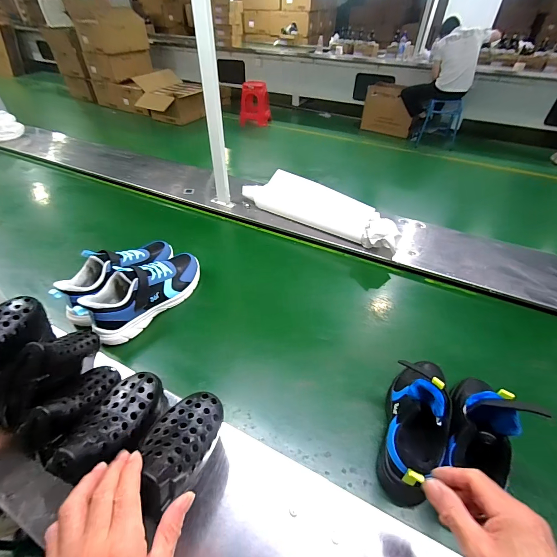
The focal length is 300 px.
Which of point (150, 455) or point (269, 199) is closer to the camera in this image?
point (150, 455)

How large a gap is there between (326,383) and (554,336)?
52.4 centimetres

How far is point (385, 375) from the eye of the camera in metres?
0.59

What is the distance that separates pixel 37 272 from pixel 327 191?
86.8 centimetres

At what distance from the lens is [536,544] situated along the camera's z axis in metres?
0.24

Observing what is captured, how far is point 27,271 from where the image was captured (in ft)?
2.57

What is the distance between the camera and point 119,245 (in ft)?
3.03

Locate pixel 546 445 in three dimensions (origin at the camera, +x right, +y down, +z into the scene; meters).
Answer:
(0.447, 0.278, 0.498)

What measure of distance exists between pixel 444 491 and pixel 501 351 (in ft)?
1.61

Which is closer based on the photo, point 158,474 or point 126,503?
point 126,503

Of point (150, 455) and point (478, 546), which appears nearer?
point (478, 546)

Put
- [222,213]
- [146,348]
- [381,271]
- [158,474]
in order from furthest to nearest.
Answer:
[222,213] → [381,271] → [146,348] → [158,474]

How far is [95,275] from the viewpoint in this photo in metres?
0.70

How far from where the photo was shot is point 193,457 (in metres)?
0.35

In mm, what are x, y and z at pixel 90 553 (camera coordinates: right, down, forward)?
(-149, 218, 237)

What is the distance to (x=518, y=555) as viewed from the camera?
24.1 cm

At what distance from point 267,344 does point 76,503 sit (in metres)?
0.44

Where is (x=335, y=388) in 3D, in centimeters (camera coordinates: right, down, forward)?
(11.4, 22.2, 60.0)

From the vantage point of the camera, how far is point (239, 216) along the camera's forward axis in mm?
1017

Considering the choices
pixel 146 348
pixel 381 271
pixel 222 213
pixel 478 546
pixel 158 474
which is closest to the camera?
pixel 478 546

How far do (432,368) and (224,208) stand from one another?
792 mm

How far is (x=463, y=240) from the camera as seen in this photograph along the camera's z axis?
0.92 m

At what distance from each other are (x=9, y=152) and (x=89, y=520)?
1640mm
